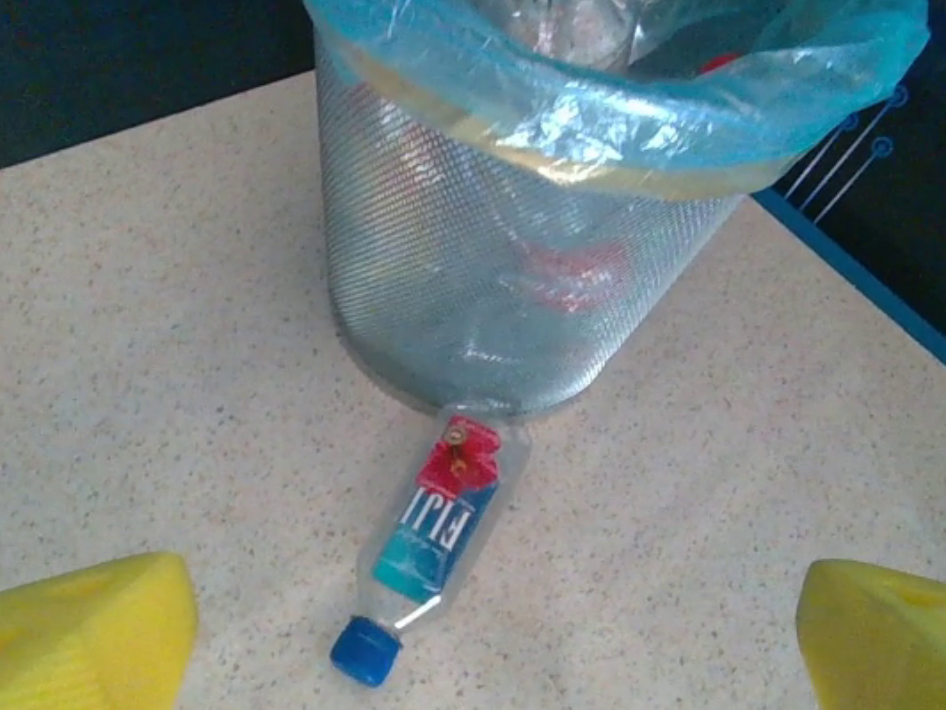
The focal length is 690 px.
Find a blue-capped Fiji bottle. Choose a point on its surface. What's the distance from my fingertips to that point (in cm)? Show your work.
Where the fingertips would meet: pixel (493, 595), depth ≈ 9.3 cm
Blue-capped Fiji bottle: pixel (415, 564), depth ≈ 35.9 cm
Forward = object depth - fingertip depth = 35.9 - 9.3 = 26.6 cm
Right of the fingertips ≈ -3.7 cm
Down from the fingertips ≈ 8.2 cm
Straight-line distance = √(forward² + right² + down²) = √(26.6² + (-3.7)² + 8.2²) = 28.1 cm
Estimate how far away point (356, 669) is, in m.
0.34
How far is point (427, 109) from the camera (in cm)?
23.1
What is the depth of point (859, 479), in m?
0.50
